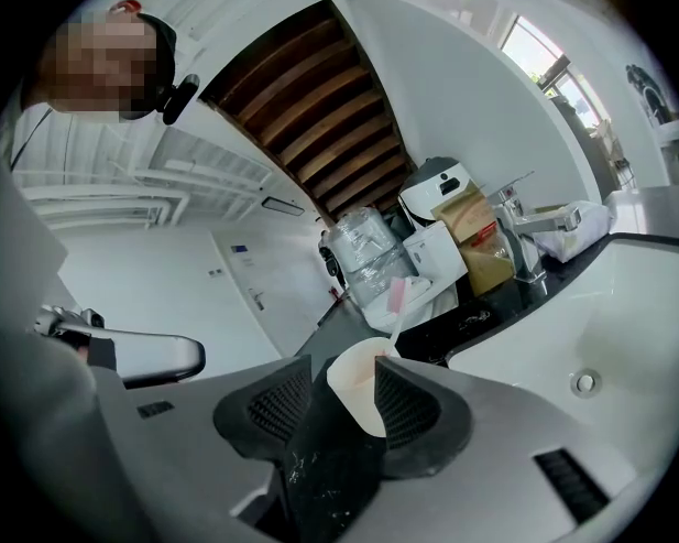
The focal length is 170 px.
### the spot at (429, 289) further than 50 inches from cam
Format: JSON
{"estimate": false}

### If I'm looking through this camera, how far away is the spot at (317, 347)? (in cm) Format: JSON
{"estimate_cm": 220.4}

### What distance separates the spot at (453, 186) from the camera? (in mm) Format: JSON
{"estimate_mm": 983}

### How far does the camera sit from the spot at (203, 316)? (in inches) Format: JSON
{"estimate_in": 58.1}

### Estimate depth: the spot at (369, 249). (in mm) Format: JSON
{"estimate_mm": 1328}

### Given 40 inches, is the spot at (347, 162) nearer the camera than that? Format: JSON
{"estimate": false}

